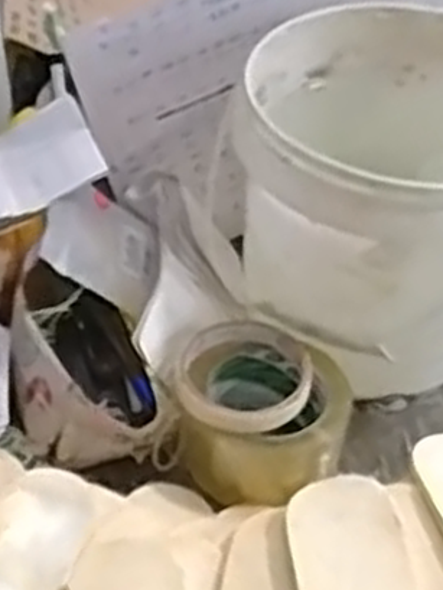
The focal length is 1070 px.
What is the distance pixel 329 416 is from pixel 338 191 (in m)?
0.14

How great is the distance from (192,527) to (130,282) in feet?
0.61

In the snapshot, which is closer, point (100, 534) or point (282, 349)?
point (100, 534)

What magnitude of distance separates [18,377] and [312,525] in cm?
23.4

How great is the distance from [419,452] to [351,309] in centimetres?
11.5

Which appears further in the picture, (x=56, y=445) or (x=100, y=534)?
(x=56, y=445)

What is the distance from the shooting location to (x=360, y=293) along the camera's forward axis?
694 mm

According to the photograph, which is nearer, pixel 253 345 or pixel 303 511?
pixel 303 511

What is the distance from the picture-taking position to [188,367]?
27.57 inches

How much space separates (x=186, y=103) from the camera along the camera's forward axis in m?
0.79

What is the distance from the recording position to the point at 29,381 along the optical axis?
27.81 inches

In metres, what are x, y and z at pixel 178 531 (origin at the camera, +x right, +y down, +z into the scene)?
(-0.026, 0.141, 0.623)

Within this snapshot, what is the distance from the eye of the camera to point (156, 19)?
2.448 ft

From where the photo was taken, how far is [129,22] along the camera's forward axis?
0.74 metres

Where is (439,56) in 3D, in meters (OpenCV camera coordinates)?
(0.154, -0.166, 0.789)

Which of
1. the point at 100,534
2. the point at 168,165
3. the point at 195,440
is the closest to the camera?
the point at 100,534

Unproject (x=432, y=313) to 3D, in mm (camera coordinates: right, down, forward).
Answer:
(138, 13, 706)

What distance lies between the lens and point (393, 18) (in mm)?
772

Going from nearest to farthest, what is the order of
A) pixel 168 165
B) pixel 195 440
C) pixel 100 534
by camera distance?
1. pixel 100 534
2. pixel 195 440
3. pixel 168 165

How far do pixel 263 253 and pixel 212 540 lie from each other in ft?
0.68

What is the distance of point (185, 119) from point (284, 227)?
0.509ft

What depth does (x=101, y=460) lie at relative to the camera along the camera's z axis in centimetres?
69.4

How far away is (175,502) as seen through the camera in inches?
26.89
